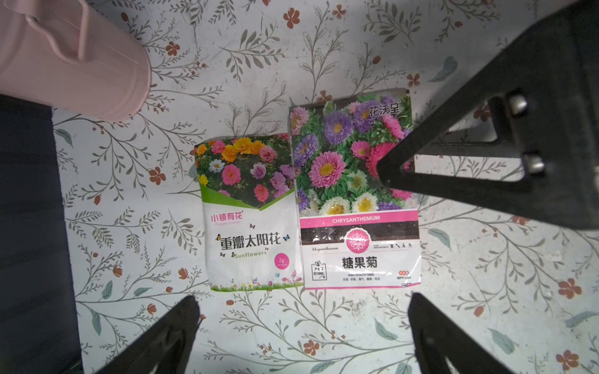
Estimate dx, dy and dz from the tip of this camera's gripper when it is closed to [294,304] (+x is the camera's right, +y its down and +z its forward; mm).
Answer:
(-5, 65, 125)

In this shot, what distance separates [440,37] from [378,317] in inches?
10.11

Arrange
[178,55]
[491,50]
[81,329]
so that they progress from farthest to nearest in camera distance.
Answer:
[81,329] → [178,55] → [491,50]

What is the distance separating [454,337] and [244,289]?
197 mm

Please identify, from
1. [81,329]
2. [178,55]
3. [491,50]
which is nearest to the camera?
[491,50]

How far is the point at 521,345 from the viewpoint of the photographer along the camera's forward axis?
0.20 meters

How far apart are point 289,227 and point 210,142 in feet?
0.38

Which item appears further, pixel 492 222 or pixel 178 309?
pixel 492 222

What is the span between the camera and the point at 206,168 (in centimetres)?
21.6

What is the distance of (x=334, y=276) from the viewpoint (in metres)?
0.21

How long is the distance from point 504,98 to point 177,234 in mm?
271

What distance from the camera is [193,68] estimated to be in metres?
0.22

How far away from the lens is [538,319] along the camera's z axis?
0.638ft

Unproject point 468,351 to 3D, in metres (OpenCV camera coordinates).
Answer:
(0.051, 0.047, 0.064)

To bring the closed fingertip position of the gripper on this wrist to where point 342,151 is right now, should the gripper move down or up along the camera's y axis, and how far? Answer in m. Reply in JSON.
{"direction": "up", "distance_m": 0.083}

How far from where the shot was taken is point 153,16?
0.724ft

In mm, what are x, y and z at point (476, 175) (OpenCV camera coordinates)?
(163, -10, 193)

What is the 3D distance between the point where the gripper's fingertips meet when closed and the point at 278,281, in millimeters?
133

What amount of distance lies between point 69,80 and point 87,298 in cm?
23.1

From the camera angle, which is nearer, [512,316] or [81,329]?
[512,316]

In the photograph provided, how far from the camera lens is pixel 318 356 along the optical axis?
22.0cm

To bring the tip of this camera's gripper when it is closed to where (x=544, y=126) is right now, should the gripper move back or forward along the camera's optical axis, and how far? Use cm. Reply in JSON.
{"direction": "back", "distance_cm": 2.5}

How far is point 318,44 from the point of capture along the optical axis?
203 mm

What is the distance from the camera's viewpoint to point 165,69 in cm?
22.2

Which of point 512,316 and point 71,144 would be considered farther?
point 71,144

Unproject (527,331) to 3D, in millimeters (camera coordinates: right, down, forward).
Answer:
(214, 127, 196)

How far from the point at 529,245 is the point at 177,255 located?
0.35 m
